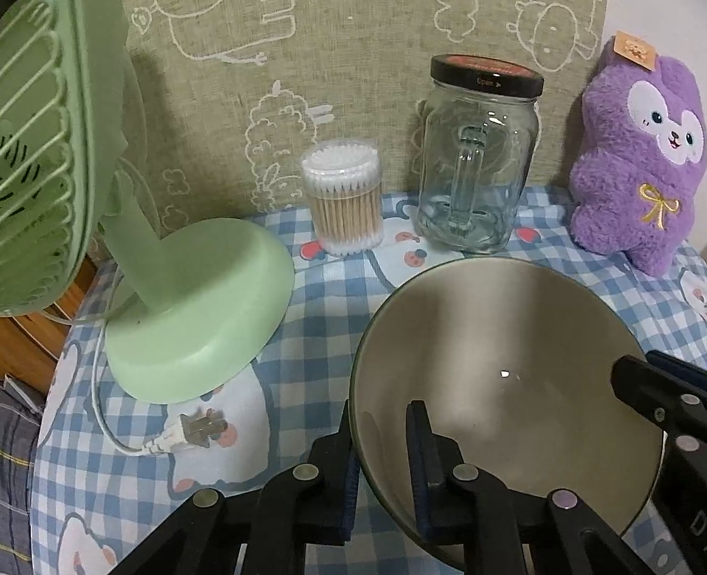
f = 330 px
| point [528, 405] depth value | 13.2 cm |
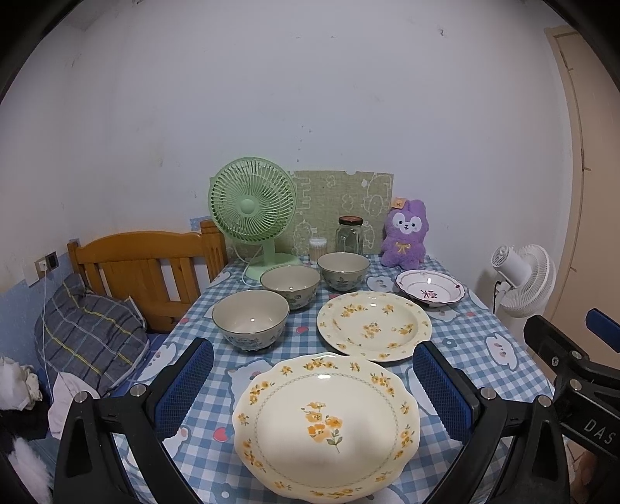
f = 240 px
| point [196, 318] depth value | 46.2 cm |
